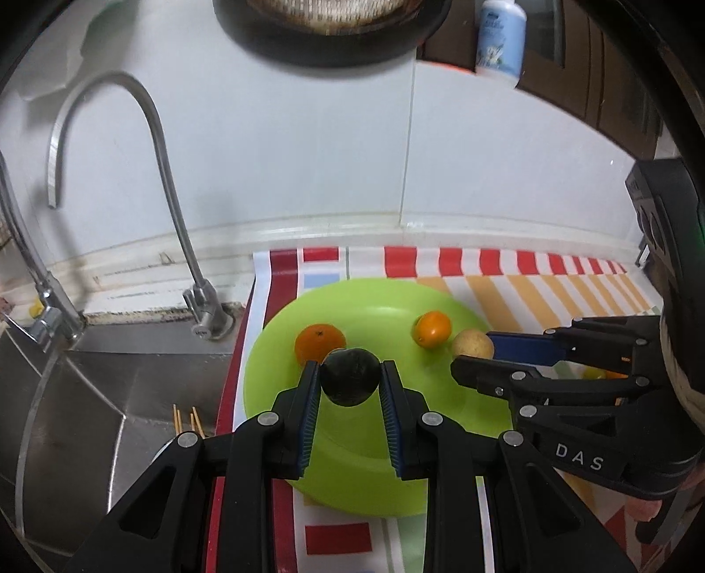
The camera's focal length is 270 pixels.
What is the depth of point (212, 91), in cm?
18.6
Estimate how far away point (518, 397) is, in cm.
9.6
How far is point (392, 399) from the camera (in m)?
0.089
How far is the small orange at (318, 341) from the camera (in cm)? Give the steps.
True size ≈ 3.9 cm
Endpoints: (296, 356), (338, 329)
Size in pixels = √((338 − 296)² + (356 − 329)²) = 50 px
Distance = focal length × true size ÷ size in pixels = 270 × 3.9 ÷ 50 = 21.1 cm
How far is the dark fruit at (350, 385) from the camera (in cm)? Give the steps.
True size ≈ 2.5 cm
Endpoints: (349, 348), (351, 406)
Size in pixels = √((351 − 349)² + (406 − 348)²) = 58 px
Distance = focal length × true size ÷ size in pixels = 270 × 2.5 ÷ 58 = 11.6 cm
